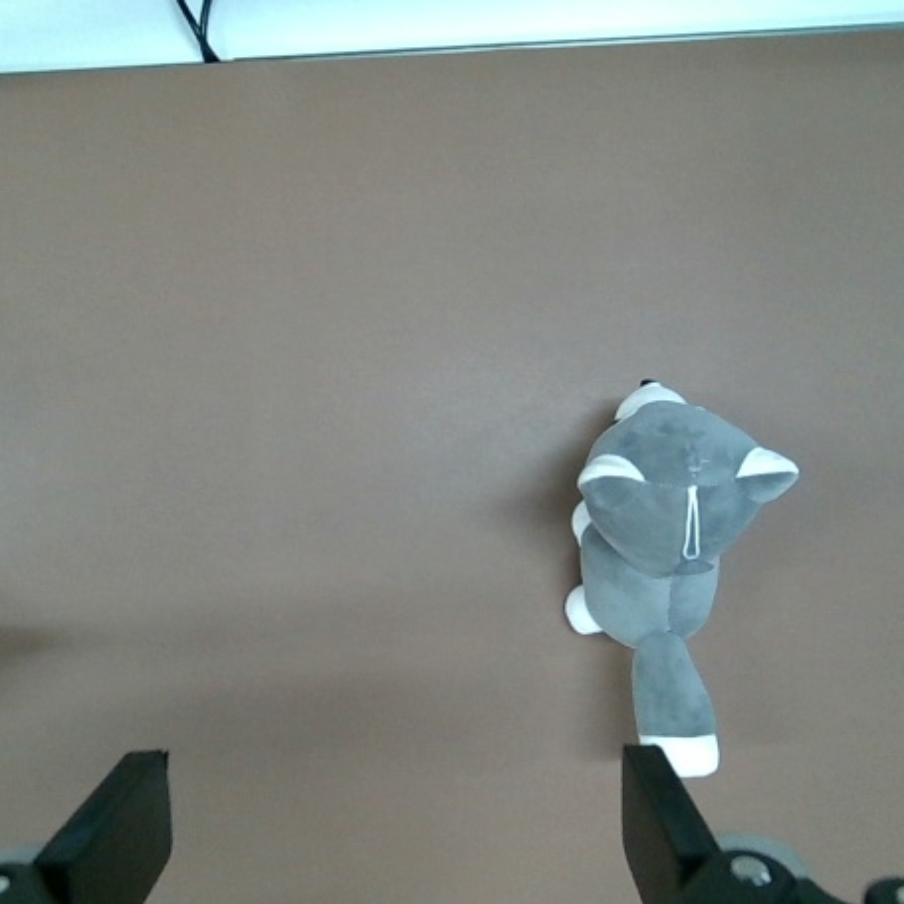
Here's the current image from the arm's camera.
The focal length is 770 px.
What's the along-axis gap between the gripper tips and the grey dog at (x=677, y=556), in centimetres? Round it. 34 centimetres along the approach axis.
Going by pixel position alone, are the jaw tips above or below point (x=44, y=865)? In the image, the jaw tips are above point (x=44, y=865).
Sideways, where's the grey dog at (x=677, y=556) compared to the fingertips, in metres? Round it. Roughly 0.17 metres to the right for the grey dog at (x=677, y=556).
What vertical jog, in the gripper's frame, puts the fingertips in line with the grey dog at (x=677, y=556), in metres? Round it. The up/down move of the end effector in its own frame that lines it up with the grey dog at (x=677, y=556) is 0.03 metres down.
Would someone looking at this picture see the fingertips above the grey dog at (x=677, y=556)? No.
